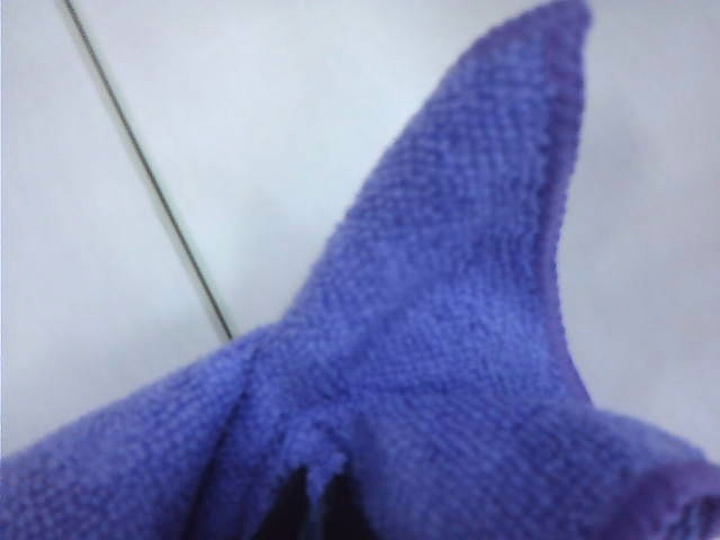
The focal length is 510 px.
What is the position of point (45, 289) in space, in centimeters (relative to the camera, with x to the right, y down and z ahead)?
(-6.3, 0.4, 10.0)

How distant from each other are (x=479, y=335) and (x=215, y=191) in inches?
2.42

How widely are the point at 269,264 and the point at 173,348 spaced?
0.082 feet

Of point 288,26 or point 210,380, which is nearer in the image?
point 210,380

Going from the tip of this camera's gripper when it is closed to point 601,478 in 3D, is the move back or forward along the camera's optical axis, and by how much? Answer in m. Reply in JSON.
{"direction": "back", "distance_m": 0.042}

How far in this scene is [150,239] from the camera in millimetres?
103

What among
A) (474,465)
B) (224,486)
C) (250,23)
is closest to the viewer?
(474,465)

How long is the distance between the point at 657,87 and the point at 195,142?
0.107 metres

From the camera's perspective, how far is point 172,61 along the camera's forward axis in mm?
107

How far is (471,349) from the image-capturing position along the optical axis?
0.333 ft

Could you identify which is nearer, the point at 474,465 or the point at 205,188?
the point at 474,465

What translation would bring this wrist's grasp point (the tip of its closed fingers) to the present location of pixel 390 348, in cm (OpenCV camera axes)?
(1.3, -2.3, 0.5)

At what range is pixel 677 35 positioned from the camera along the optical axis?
0.405ft

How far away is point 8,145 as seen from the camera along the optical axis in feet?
0.332

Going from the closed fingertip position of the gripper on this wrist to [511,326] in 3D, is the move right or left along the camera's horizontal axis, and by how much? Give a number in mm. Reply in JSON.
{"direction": "right", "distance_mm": 38}

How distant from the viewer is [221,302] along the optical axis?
104 mm

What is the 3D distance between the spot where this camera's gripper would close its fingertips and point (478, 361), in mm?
37

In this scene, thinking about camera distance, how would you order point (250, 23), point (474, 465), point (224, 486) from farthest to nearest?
point (250, 23) > point (224, 486) > point (474, 465)

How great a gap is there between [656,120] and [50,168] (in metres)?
0.133

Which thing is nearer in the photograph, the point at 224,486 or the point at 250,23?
the point at 224,486

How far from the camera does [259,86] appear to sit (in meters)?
0.109

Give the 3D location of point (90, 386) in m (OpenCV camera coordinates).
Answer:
(-0.054, 0.022, 0.099)

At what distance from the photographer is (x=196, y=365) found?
0.301 feet

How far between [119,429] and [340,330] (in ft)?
0.130

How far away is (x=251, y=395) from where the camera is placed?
0.305 ft

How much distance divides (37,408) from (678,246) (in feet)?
0.460

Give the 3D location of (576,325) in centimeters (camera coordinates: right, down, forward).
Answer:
(4.6, 1.2, 11.5)
